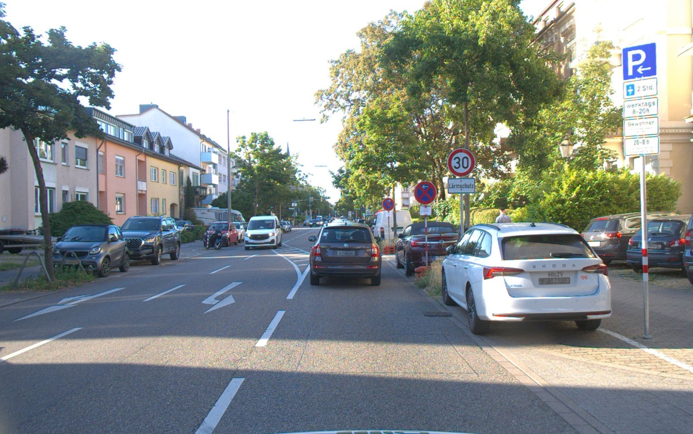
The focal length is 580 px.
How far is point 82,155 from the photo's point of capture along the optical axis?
140 ft

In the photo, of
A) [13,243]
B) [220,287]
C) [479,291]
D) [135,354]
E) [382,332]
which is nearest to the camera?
[135,354]

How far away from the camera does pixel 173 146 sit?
78.7 m

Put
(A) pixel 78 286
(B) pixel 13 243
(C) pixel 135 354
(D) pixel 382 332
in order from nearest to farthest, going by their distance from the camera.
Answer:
(C) pixel 135 354 < (D) pixel 382 332 < (A) pixel 78 286 < (B) pixel 13 243

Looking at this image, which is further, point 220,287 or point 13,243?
point 13,243

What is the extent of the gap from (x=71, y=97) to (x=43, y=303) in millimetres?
7243

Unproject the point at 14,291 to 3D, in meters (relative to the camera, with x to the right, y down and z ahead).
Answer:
(-8.29, 1.76, 14.68)

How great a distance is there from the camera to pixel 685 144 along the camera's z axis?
23578 millimetres

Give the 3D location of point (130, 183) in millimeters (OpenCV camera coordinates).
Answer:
(-19151, -2833, 51950)

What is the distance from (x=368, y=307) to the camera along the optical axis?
10645mm

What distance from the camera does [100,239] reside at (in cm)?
1835

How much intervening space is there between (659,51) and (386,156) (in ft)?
67.9

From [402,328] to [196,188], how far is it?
65.9m

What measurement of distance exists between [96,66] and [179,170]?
53.5 m

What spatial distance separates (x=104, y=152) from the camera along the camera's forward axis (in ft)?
153

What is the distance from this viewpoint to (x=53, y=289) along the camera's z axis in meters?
14.7

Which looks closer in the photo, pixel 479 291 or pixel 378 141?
pixel 479 291

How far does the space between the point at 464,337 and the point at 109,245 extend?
13668 mm

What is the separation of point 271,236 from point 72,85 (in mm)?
17303

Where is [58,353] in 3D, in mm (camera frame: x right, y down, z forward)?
(-3492, 1574, 7139)

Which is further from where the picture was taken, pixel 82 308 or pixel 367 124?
pixel 367 124

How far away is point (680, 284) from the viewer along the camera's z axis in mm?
12443

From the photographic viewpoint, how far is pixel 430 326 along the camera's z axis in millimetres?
8661
